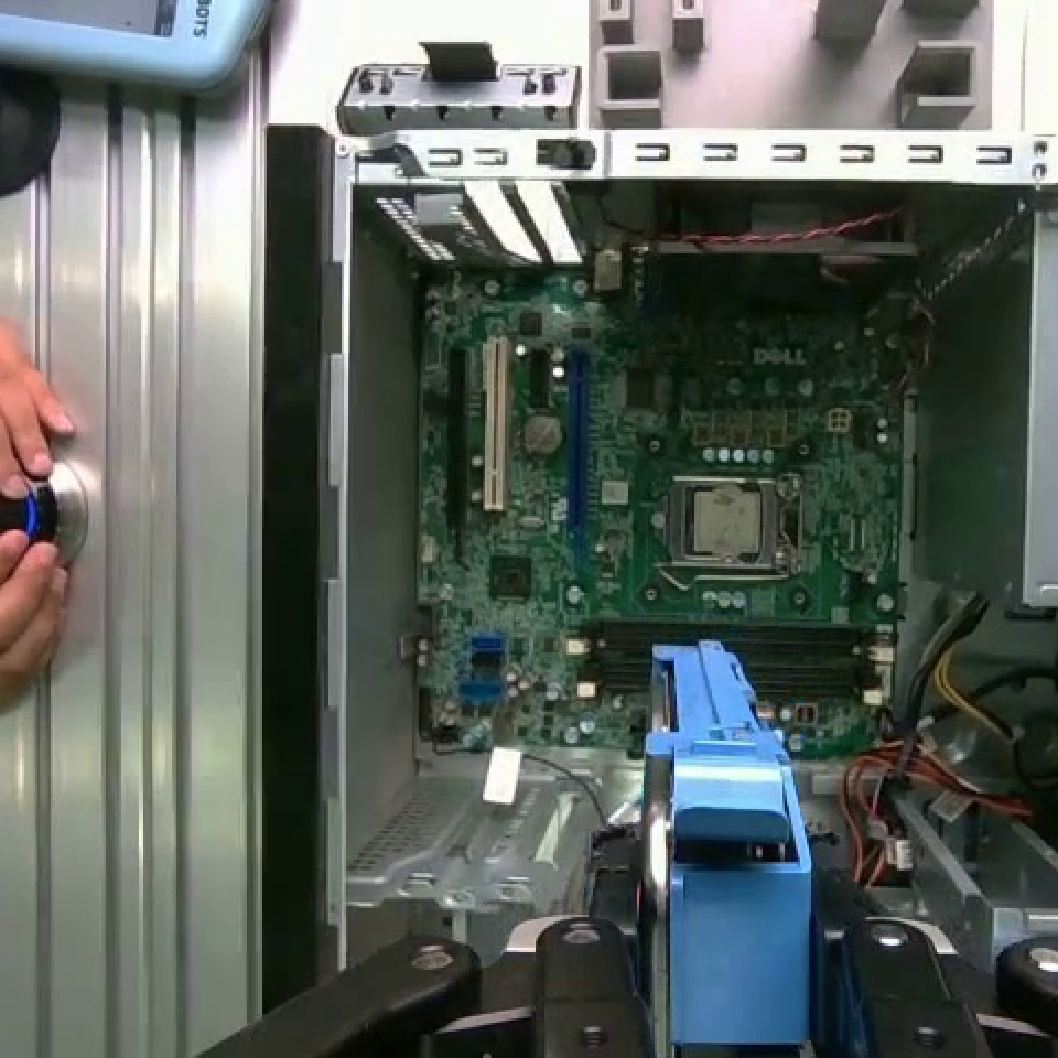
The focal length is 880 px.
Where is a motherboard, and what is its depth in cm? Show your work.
Location: (646, 472)
Edge pixels: (421, 508), (899, 516)
Apparent size = sqrt((899 - 421)^2 + (516 - 508)^2) = 478 px
Real size ≈ 24.1 cm
Depth = focal length * real size / apparent size = 880 * 24.1 / 478 = 44.4 cm
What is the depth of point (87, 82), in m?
0.46
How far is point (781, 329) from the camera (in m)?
0.43
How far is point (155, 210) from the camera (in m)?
0.46
